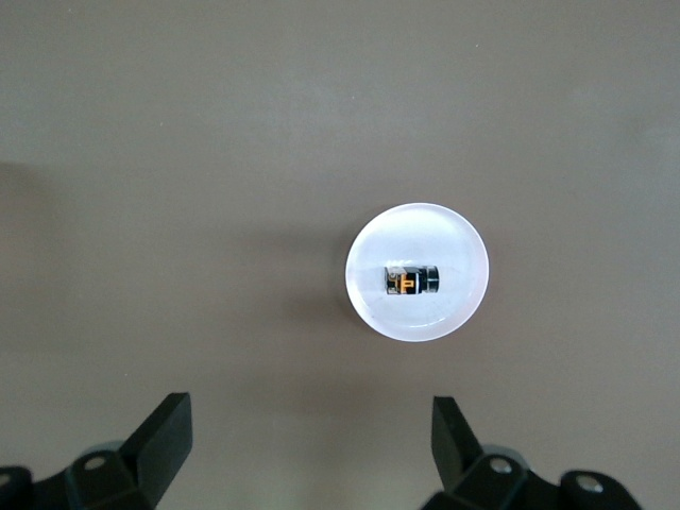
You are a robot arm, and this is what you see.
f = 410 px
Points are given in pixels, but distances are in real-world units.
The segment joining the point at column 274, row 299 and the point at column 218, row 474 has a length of 291 millimeters.
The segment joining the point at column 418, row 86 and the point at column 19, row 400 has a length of 703 millimeters.
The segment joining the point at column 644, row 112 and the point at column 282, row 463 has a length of 681 millimeters.
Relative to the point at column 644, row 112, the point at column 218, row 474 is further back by 108 millimeters.
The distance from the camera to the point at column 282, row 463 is 608 millimeters.
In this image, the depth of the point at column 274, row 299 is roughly 557 millimeters.
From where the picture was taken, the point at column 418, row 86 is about 501 millimeters away.
